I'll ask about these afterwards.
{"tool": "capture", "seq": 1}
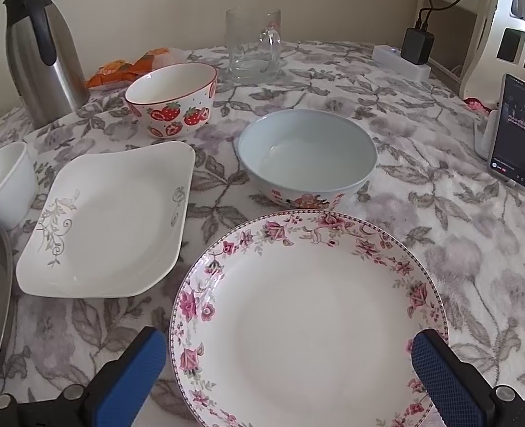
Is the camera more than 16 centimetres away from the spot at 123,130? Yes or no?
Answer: Yes
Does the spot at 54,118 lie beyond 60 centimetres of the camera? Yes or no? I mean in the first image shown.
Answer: No
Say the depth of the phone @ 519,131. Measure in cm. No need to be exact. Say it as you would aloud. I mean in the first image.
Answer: Twenty-six centimetres
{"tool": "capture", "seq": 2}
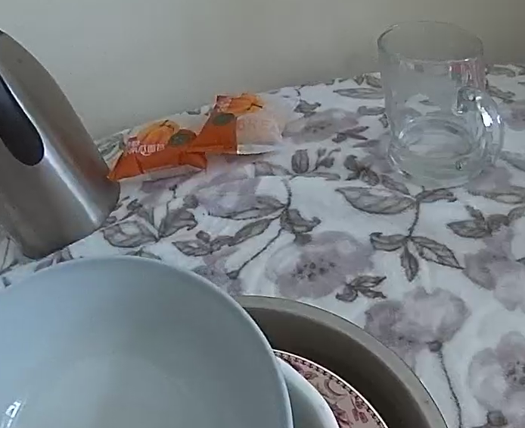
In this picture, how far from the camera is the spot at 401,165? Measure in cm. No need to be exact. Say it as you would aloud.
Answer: Thirty-seven centimetres
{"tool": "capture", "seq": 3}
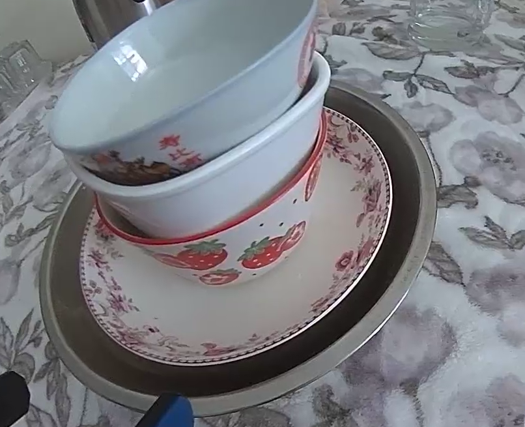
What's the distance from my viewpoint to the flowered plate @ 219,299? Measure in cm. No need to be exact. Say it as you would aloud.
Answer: Twenty-one centimetres
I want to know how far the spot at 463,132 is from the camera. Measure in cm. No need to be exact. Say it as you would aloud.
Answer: Twenty-eight centimetres
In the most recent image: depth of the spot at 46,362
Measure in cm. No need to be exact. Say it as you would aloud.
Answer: Twenty-five centimetres
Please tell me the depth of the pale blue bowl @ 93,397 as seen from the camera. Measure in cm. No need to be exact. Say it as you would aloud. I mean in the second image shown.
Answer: Fourteen centimetres
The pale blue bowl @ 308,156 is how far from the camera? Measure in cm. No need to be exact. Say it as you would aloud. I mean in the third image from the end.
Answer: Twenty-seven centimetres
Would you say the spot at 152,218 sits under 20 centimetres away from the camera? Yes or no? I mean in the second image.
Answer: No
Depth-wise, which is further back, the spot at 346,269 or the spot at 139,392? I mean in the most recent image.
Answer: The spot at 346,269
